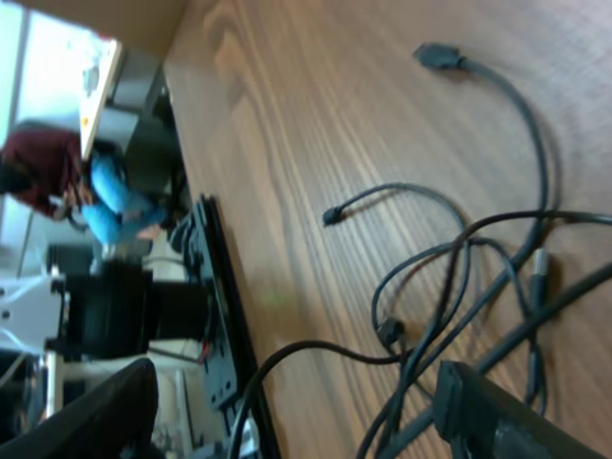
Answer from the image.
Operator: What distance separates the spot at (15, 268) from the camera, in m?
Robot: 3.20m
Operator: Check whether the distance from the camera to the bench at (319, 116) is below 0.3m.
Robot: No
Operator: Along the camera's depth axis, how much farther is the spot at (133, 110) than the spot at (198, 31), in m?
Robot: 1.69m
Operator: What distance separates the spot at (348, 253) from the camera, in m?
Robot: 0.32m
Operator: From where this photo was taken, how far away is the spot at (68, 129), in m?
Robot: 2.29m
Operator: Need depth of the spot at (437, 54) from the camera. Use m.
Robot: 0.27m
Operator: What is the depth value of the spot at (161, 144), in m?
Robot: 2.60m
